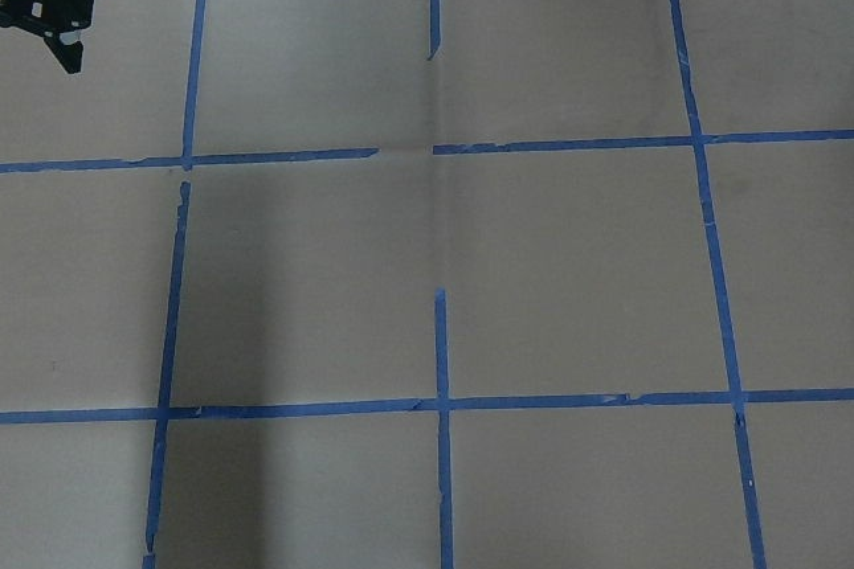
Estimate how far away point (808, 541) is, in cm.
72.4
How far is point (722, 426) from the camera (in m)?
0.767
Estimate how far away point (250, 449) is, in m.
0.776
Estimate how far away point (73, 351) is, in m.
0.825
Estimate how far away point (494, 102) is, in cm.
90.2
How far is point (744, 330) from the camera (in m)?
0.798
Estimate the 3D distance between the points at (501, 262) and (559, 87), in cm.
18.9
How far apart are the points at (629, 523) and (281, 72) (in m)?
0.525
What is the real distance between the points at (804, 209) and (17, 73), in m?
0.778
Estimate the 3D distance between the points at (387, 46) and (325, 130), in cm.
11.0
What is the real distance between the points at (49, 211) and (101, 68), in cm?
15.9
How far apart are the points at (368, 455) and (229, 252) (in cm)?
22.6
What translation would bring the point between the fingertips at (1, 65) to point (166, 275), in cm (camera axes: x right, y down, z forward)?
2.4, 16.3, 28.0
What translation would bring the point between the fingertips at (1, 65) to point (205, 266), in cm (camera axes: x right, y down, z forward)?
6.1, 15.4, 28.0
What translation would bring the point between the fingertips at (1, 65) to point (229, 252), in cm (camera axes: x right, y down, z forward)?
8.1, 14.2, 28.9
